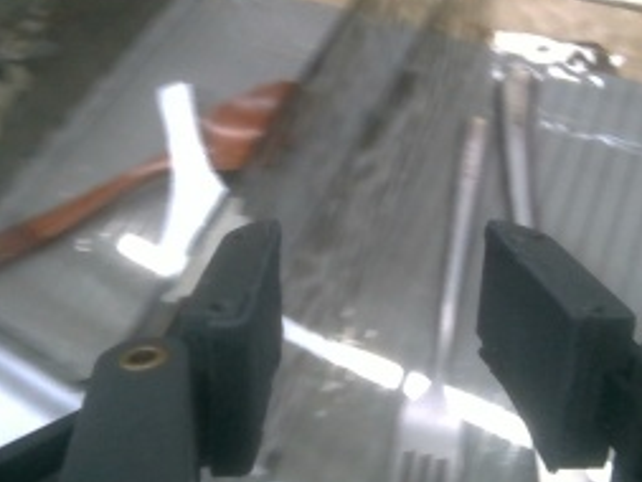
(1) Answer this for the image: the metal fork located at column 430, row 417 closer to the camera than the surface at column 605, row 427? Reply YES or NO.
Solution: NO.
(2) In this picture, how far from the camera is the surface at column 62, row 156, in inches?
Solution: Around 11.8 inches.
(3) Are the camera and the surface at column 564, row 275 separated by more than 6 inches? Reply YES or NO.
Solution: NO.
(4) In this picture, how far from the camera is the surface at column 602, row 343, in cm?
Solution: Around 6.9 centimeters.
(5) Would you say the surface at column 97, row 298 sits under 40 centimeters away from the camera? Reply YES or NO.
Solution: YES.
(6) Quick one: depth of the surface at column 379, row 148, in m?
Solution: Around 0.203 meters.
